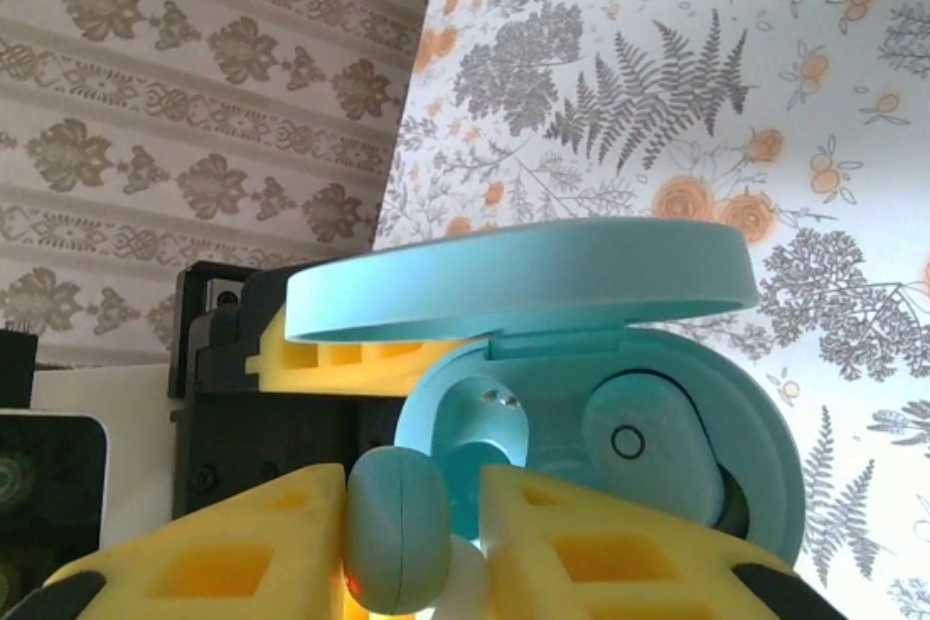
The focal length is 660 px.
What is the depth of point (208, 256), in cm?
68.3
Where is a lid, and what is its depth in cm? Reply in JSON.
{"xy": [580, 273], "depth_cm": 6.3}
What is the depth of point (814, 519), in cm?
29.7
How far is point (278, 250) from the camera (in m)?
0.721
